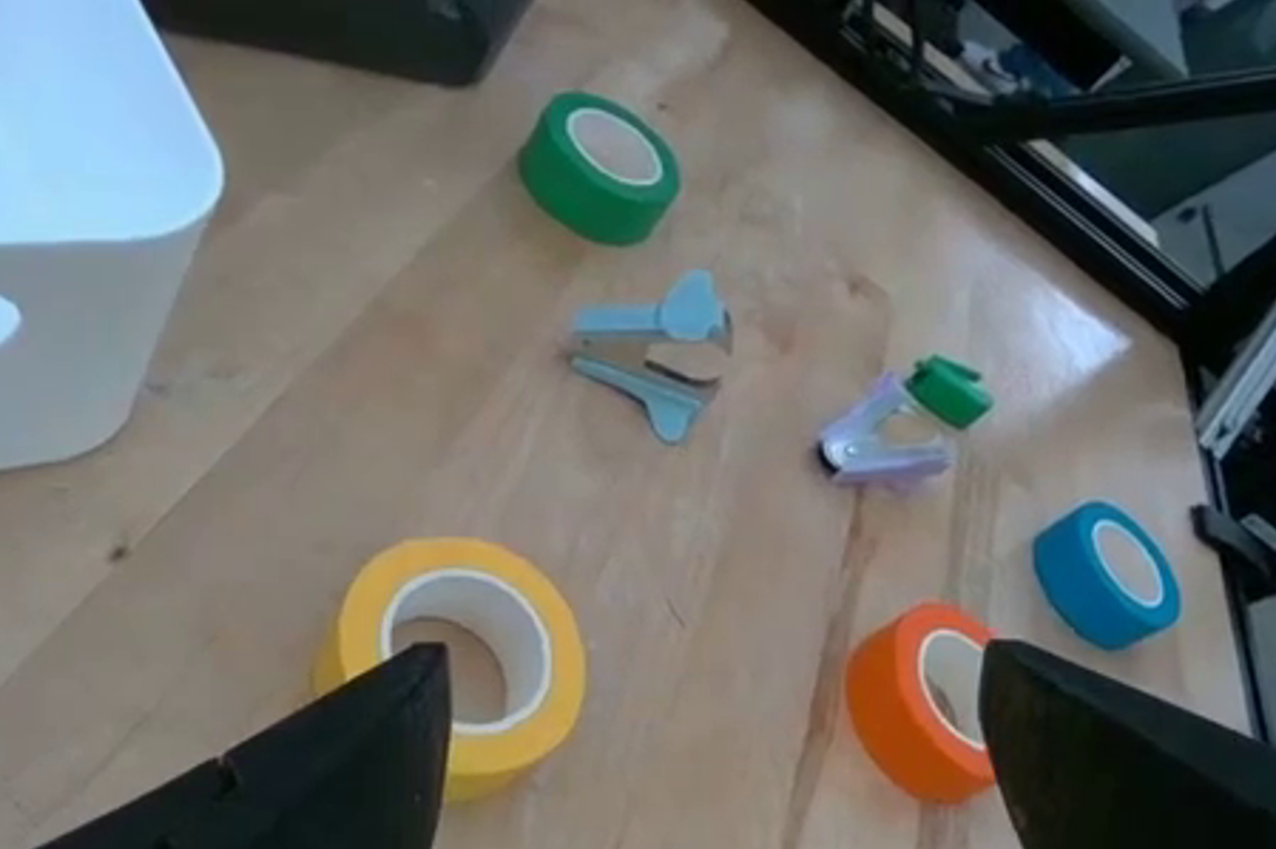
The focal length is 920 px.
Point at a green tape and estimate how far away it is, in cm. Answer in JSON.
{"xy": [598, 163], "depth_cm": 35.8}
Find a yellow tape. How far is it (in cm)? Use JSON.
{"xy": [444, 577], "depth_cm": 22.5}
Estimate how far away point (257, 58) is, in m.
0.328
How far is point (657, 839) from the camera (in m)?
0.244
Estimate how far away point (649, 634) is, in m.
0.278
